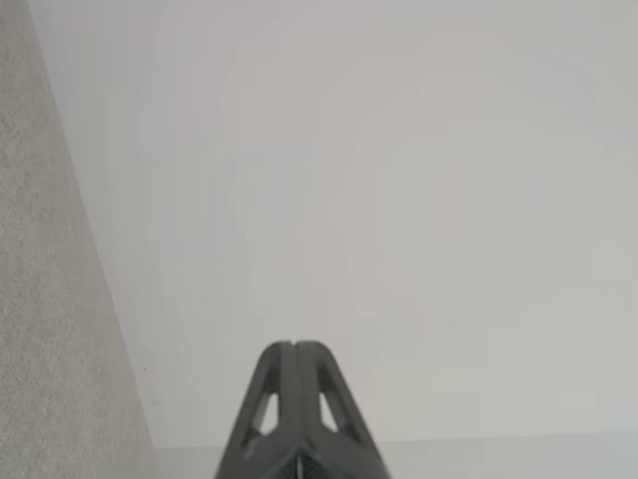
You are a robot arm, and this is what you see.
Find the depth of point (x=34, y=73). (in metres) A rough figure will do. 0.34 metres.
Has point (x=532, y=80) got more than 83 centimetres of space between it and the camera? No.
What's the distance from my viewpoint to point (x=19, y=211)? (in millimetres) 297 millimetres.
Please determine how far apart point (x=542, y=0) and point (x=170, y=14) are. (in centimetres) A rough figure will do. 32 centimetres.
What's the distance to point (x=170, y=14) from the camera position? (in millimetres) 496 millimetres.
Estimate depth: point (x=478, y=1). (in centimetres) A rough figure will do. 50 centimetres.
